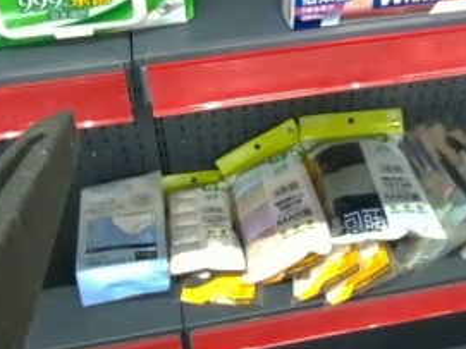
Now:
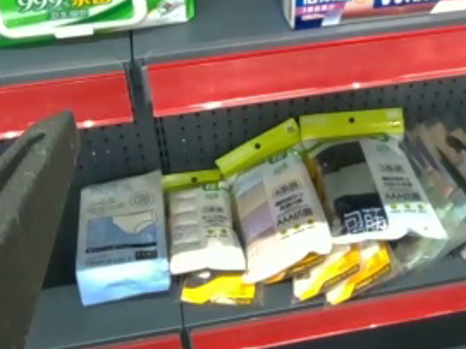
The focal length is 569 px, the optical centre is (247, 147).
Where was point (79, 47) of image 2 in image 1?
[80, 47]
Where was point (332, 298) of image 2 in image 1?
[332, 298]
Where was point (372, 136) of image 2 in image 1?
[371, 137]
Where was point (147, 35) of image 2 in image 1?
[146, 35]
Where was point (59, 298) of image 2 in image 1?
[59, 298]
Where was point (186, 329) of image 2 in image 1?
[186, 329]
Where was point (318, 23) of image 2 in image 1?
[318, 23]
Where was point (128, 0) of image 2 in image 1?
[127, 1]
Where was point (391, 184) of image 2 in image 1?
[390, 185]
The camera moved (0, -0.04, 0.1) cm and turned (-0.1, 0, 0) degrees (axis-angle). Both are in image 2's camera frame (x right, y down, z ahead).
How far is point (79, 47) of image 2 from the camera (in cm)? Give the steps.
Same point in image 1: (80, 47)
Lens distortion: small
With the camera's turn undone = (80, 47) rotated by (0.1, 0, 0) degrees = (80, 46)
Disparity in x = 80 − 79 = 1 px, too small to triangulate
Depth by eye ≈ 43.8 cm
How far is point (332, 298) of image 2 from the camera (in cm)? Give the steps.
Same point in image 1: (332, 298)
Lens distortion: small
With the camera's turn undone = (332, 298) rotated by (0.1, 0, 0) degrees = (332, 297)
Disparity in y = 297 − 298 = -1 px, too small to triangulate
Depth by eye ≈ 69.3 cm
